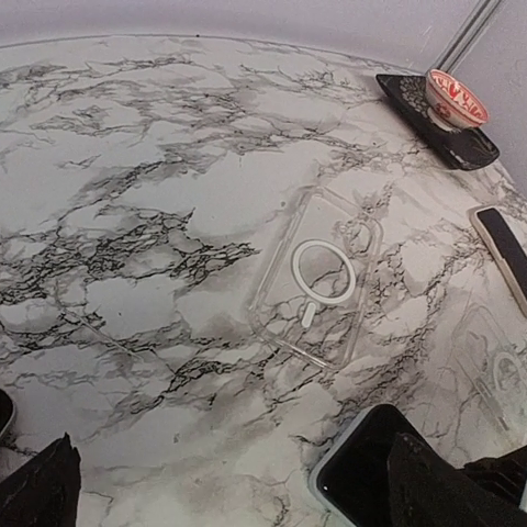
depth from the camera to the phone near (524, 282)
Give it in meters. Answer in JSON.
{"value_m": 0.351}
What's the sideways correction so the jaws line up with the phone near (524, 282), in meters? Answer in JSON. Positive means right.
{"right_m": 0.354}
